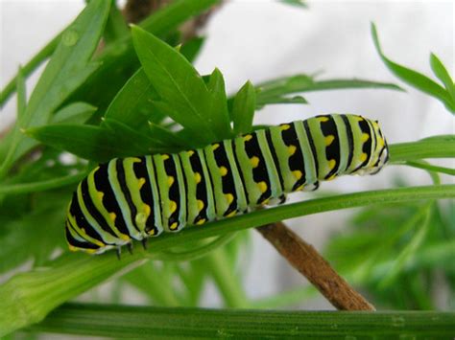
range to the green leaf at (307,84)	13.6 cm
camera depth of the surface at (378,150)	12.6 cm
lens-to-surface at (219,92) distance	11.9 cm
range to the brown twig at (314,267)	13.2 cm
